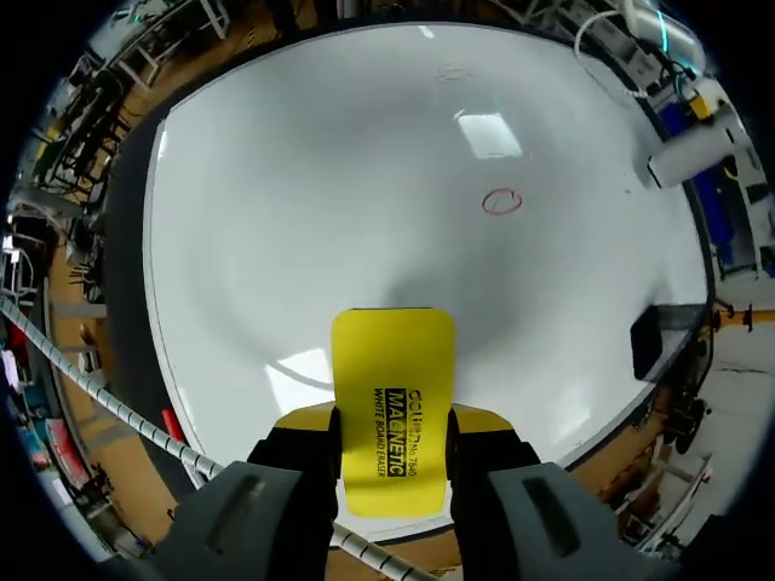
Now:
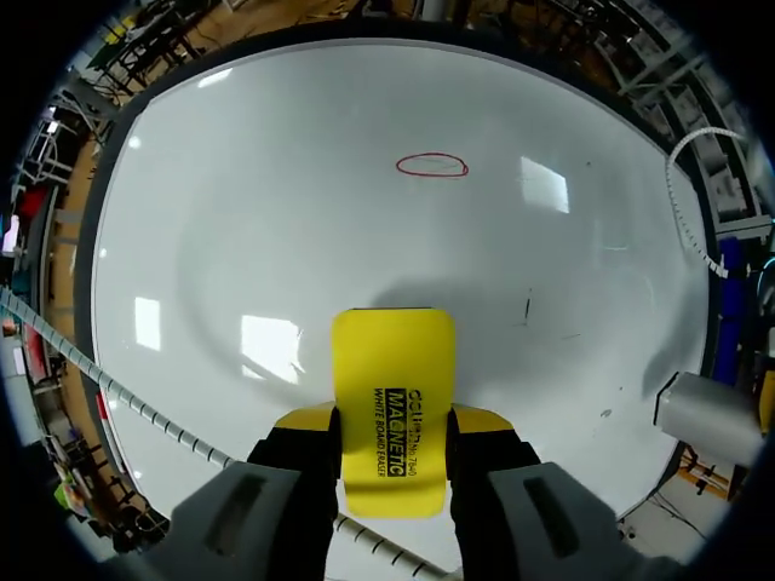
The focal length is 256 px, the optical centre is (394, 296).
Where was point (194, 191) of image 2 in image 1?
[291, 119]
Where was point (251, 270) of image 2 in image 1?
[380, 139]
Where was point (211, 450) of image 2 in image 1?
hidden
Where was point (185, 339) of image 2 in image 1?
[324, 211]
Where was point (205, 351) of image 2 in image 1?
[353, 209]
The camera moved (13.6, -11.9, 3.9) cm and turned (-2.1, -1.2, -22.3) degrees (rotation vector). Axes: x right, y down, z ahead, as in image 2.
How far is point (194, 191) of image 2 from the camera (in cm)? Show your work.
Match in image 1: (291, 119)
Lens distortion: too large to triangulate
Depth ~ 14.3 cm
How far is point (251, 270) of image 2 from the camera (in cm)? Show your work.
Match in image 1: (380, 139)
Lens distortion: too large to triangulate
Depth ~ 14.5 cm
